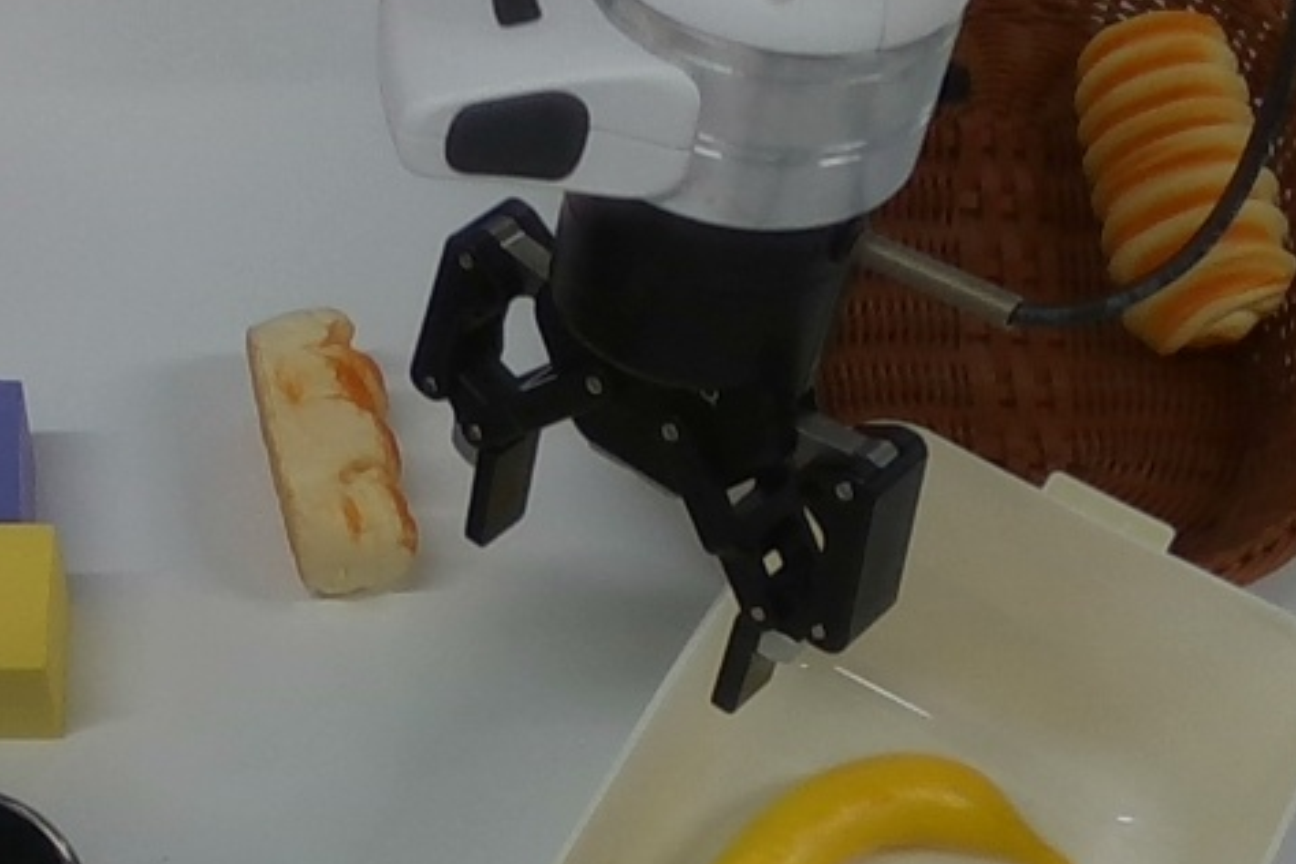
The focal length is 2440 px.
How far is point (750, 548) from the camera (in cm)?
64.4
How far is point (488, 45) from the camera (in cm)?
54.2
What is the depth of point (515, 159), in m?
0.55
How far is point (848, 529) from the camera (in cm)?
61.7
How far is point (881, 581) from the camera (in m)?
0.65
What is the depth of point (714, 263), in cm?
57.2
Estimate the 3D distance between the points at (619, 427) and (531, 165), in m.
0.12
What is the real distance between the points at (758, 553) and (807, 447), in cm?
3.6
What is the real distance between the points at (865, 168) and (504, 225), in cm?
13.1
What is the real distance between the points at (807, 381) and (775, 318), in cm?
3.5
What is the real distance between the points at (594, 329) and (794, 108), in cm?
8.8
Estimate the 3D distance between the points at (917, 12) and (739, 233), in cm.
7.0
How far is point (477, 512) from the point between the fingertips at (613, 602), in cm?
4.8
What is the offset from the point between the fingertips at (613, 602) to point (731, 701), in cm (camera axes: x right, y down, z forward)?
3.0, 2.9, -2.7
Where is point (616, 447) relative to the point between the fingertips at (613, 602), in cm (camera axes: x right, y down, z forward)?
-0.5, -3.9, -5.3
